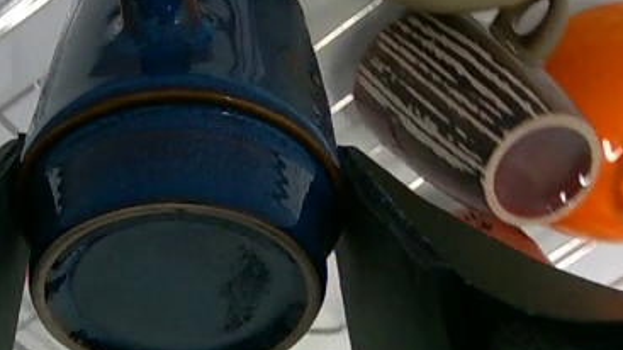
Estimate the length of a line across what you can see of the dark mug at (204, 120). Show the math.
True size ~ 5.4 cm
Edge pixels: (34, 120), (330, 120)
Size in pixels = 330 - 34 = 296 px
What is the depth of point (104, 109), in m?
0.110
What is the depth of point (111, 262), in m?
0.110
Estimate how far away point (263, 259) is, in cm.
11.0
